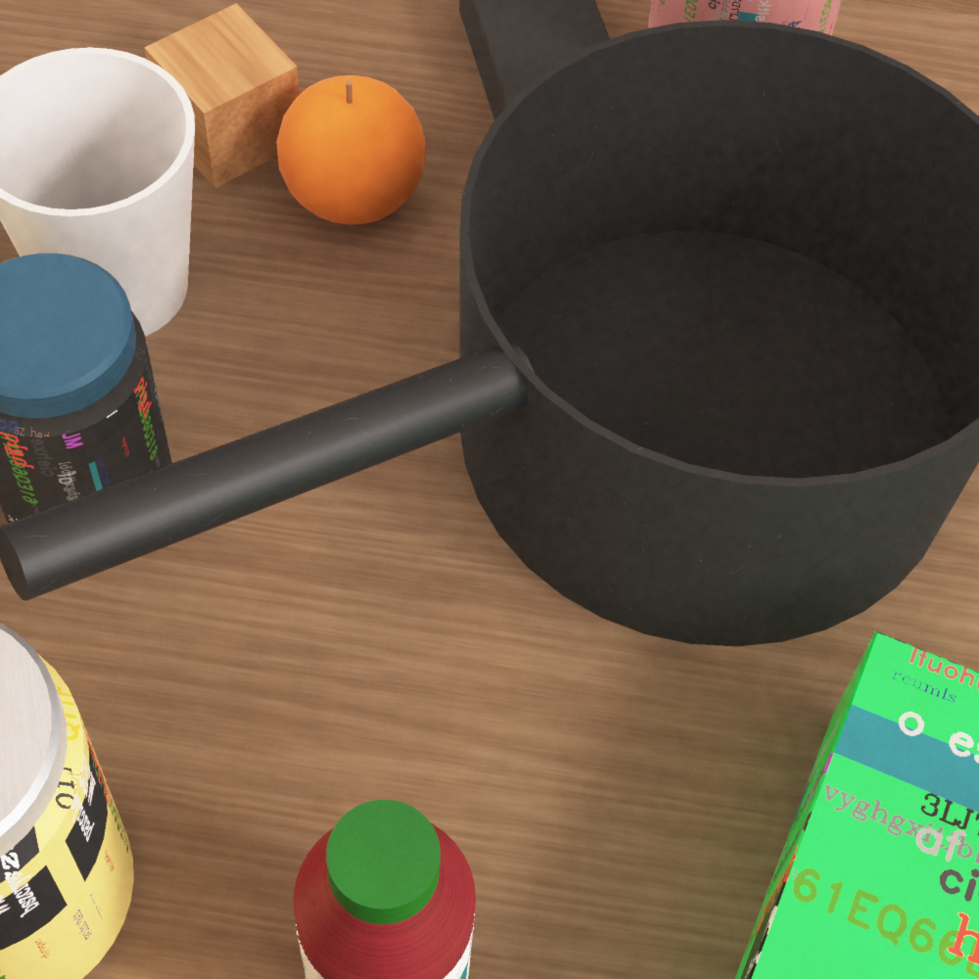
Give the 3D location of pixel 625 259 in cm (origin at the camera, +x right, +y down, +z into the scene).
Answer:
(5.6, -9.5, 71.1)

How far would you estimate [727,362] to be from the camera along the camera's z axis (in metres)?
0.69

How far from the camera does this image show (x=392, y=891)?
1.472 feet

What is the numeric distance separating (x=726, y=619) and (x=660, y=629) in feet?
0.09

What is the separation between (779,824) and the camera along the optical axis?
58.9cm

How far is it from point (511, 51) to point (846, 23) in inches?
6.60

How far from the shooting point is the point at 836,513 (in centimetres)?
54.3

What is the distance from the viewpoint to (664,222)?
714 mm

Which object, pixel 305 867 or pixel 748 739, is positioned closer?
pixel 305 867

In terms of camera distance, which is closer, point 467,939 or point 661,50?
point 467,939

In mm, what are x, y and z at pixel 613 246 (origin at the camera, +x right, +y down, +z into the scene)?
(51, -101, 714)

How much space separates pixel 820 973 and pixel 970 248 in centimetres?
28.0

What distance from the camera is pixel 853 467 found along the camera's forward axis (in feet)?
2.17

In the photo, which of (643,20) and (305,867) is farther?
(643,20)

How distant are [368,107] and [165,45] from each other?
0.10 m

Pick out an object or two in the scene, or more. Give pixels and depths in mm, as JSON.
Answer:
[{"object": "cube", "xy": [230, 90], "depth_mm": 696}, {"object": "pot", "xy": [683, 323], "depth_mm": 695}]

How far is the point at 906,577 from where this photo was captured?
0.64 meters

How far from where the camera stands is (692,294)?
2.305 feet
